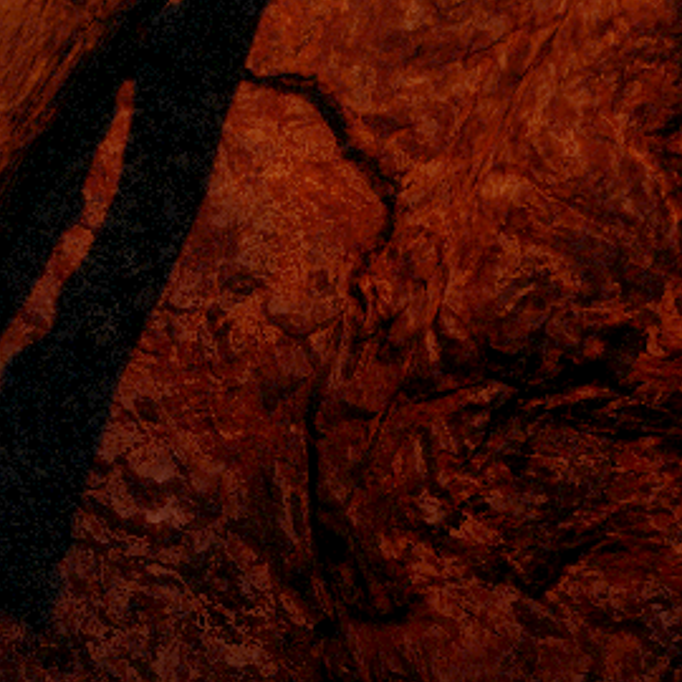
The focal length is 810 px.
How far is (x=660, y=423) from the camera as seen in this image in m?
1.67

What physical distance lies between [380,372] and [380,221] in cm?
49

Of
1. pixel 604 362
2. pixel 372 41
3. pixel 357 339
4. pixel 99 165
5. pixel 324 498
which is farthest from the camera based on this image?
pixel 99 165

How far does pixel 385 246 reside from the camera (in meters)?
2.36

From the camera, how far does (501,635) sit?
1.63 meters

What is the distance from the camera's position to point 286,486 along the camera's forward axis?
2.28 meters

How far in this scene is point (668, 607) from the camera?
1510 mm

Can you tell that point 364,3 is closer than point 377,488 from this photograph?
No

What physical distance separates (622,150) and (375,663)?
1269 millimetres

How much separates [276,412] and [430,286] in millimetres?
622

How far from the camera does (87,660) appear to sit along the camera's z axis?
7.78 ft

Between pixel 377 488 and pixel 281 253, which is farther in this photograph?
pixel 281 253

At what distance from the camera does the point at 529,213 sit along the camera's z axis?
186cm

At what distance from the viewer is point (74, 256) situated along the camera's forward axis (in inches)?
122

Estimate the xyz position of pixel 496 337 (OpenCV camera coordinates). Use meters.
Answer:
(0.34, 0.00, 1.79)

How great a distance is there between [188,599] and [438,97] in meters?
1.62

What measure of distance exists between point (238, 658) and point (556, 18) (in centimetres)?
185

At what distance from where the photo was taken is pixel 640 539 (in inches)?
63.0

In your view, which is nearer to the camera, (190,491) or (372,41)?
(190,491)

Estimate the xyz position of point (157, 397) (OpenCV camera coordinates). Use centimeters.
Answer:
(-60, 20, 266)

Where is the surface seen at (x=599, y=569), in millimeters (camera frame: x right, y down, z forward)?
(538, 476, 1623)

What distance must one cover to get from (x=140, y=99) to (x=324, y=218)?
3.37 ft

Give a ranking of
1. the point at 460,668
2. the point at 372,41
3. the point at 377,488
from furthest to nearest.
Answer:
1. the point at 372,41
2. the point at 377,488
3. the point at 460,668
